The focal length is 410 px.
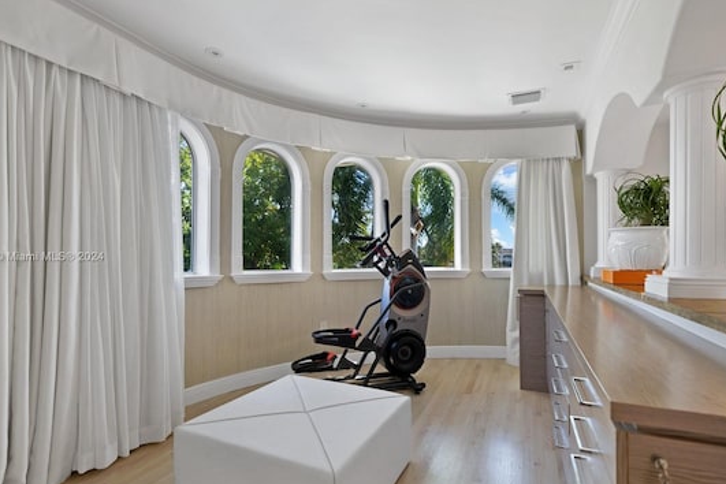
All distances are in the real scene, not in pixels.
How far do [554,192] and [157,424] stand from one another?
13.1ft

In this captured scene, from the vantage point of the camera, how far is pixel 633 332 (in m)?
1.40

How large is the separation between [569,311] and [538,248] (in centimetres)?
233

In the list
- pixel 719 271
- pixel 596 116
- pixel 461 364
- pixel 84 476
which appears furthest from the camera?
pixel 461 364

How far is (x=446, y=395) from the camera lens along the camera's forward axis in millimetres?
3246

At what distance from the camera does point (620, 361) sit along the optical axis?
3.27 ft

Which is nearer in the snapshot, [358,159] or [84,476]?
[84,476]

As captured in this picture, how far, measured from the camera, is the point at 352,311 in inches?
166

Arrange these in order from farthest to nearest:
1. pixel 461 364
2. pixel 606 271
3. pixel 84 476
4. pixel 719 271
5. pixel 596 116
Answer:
1. pixel 461 364
2. pixel 596 116
3. pixel 606 271
4. pixel 84 476
5. pixel 719 271

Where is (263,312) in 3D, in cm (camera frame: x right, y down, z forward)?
(-90, 64, 367)

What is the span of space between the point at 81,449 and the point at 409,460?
1741mm

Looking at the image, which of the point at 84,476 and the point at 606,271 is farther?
the point at 606,271

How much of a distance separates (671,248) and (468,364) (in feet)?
9.04

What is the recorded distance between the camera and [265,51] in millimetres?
2811

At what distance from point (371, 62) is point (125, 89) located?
5.20 feet

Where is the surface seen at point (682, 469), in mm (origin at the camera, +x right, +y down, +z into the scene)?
(541, 385, 668)

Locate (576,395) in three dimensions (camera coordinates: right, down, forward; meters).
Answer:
(0.69, 0.50, 1.30)

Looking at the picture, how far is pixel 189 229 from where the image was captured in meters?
3.35

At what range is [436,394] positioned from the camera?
129 inches

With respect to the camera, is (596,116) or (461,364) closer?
(596,116)

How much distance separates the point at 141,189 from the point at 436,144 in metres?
2.78

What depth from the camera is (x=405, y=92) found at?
11.5 ft

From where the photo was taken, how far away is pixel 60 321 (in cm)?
205
